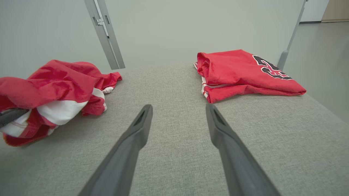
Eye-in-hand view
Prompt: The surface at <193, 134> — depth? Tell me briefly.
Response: It's about 20.2 centimeters away.

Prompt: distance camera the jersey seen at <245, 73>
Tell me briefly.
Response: The camera is 26.2 centimeters from the jersey seen at <245, 73>.

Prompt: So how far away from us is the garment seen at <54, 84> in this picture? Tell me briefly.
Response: Roughly 17.9 centimeters from the viewpoint.

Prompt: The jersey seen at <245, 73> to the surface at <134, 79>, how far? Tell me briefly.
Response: 25.6 centimeters or so.

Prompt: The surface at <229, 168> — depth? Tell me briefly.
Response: About 6.5 centimeters.

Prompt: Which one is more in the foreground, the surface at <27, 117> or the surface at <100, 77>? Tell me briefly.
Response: The surface at <27, 117>, I think.

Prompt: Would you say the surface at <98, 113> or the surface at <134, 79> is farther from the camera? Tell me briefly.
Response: The surface at <134, 79>, I'd say.

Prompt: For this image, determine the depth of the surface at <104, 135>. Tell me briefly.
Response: It's roughly 20.9 centimeters from the lens.

